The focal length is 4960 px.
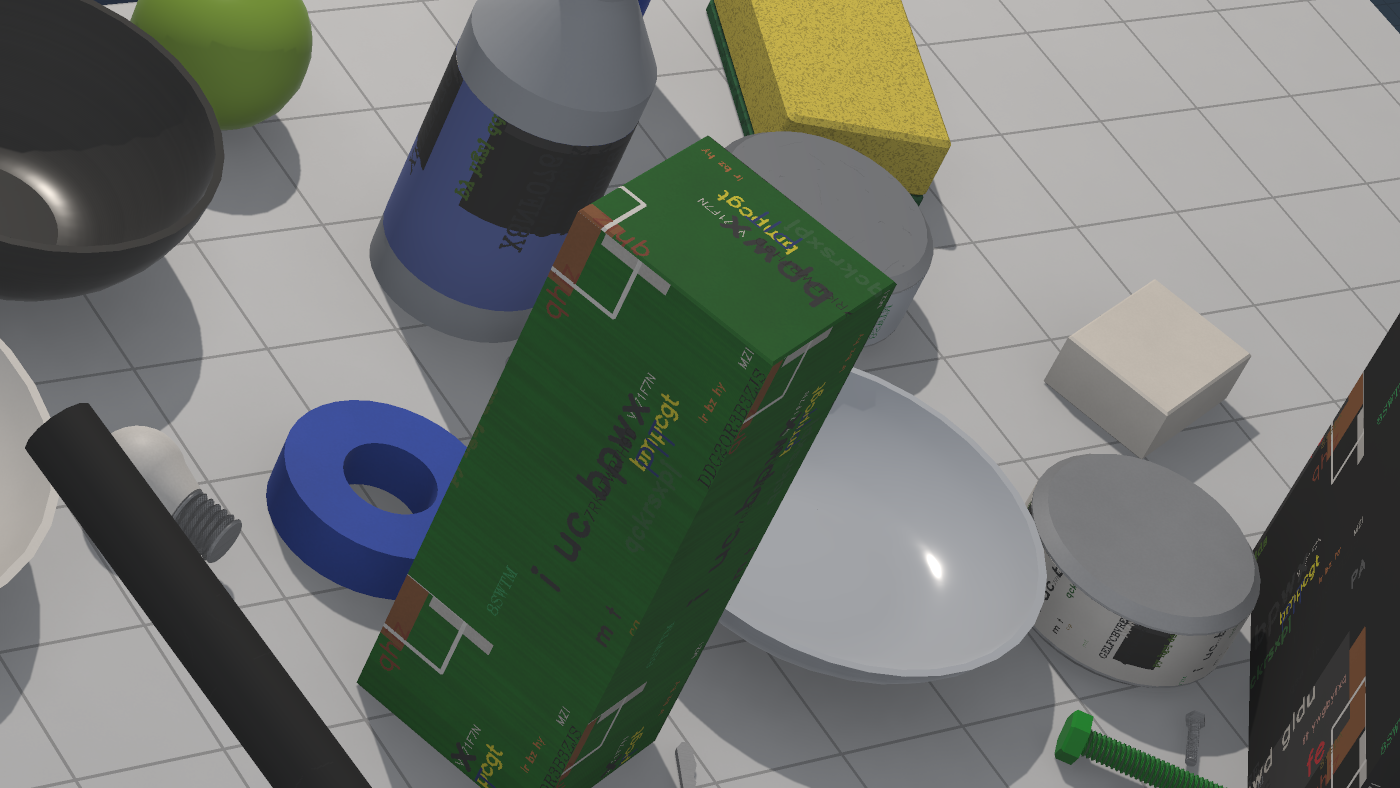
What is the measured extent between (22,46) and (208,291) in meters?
0.104

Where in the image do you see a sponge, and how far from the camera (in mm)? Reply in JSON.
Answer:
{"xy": [834, 79], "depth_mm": 1819}

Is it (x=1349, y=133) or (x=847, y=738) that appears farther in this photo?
(x=1349, y=133)

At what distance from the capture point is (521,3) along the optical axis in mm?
1624

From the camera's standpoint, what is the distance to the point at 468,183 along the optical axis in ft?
5.402

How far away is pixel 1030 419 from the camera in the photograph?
1.769 meters

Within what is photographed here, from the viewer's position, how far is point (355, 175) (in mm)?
1728

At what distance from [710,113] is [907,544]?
0.226 metres

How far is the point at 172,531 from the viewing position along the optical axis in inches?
53.35

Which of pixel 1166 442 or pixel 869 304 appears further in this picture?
pixel 1166 442

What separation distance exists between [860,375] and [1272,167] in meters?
0.313

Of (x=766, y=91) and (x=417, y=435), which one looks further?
(x=766, y=91)

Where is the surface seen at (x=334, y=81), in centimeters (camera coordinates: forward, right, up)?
(176.3, -13.0, 11.1)

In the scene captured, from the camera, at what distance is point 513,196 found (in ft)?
5.394

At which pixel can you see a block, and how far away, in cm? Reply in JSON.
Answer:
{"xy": [1147, 368], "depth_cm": 177.7}

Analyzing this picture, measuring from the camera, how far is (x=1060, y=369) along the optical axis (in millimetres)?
1781

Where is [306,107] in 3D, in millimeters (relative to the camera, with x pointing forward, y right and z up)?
(1746, -139, 101)

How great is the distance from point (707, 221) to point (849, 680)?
245 millimetres

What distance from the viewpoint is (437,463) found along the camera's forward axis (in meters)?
1.602
